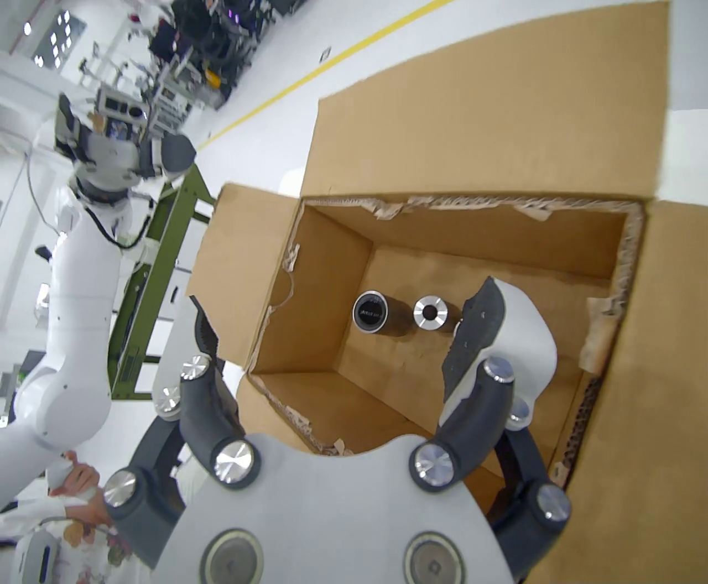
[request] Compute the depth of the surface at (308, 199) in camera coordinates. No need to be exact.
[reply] 32 centimeters
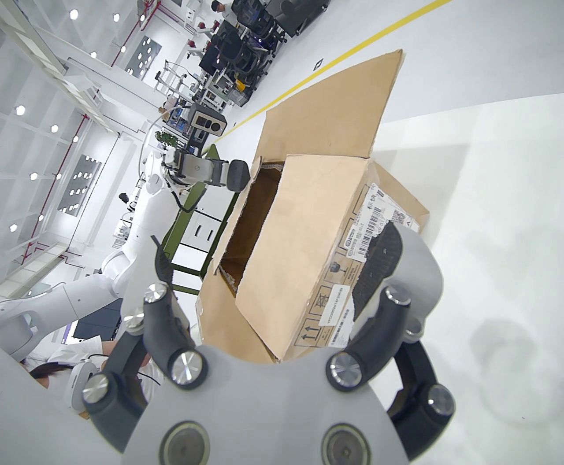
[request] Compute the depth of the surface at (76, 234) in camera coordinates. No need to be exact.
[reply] 514 centimeters
